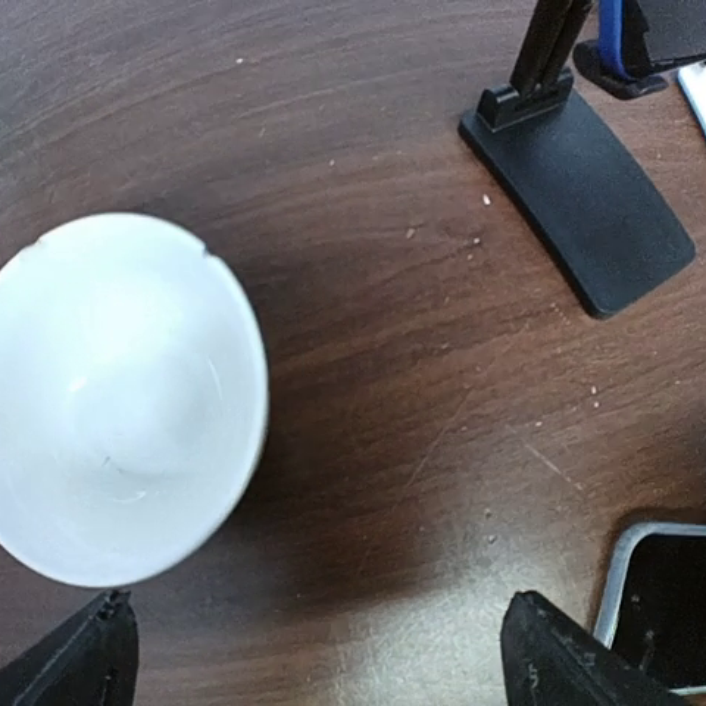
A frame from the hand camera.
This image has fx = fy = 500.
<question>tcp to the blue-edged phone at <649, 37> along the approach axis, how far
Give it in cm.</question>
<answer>5.6 cm from the fingertips.</answer>
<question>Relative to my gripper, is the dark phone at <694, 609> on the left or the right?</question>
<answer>right</answer>
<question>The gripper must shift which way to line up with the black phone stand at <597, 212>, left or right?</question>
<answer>That's right.</answer>
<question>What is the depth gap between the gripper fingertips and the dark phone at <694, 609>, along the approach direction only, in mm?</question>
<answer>33 mm or so.</answer>
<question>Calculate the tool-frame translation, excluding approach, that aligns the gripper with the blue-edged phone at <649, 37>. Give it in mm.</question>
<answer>In the gripper frame, pointing the fingers straight at the blue-edged phone at <649, 37> calls for a shift of 87 mm right and 130 mm up.</answer>
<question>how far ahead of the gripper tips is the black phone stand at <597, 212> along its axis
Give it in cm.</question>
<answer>The black phone stand at <597, 212> is 13.7 cm ahead.</answer>
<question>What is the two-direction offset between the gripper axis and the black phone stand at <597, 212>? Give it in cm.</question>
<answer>The in-plane displacement from the gripper axis to the black phone stand at <597, 212> amounts to 12.2 cm right and 7.2 cm up.</answer>
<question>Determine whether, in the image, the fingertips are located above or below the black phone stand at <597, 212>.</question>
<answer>The fingertips appear below the black phone stand at <597, 212> in the image.</answer>
